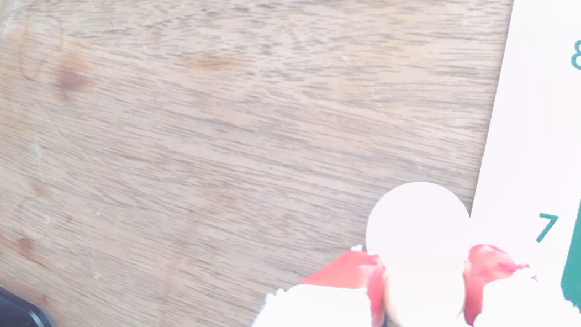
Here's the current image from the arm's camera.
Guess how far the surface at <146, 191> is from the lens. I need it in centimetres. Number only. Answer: 15.6
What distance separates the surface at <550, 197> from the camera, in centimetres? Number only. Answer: 13.2
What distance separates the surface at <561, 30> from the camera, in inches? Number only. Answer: 5.1
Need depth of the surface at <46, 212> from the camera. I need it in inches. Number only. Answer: 6.5
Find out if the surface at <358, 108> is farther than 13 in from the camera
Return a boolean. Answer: false
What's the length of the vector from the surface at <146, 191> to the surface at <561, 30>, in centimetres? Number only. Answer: 9.9
